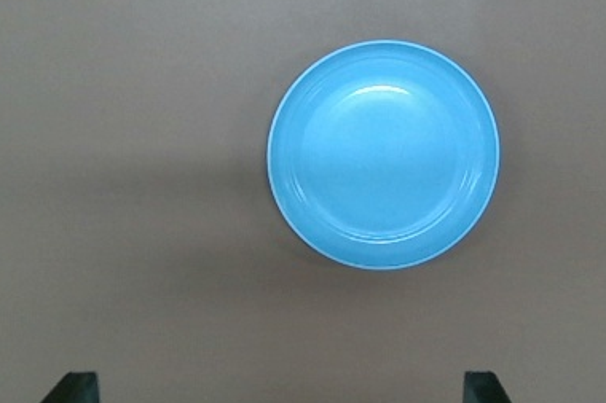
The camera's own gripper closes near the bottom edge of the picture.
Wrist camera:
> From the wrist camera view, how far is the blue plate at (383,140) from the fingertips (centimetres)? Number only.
38.6
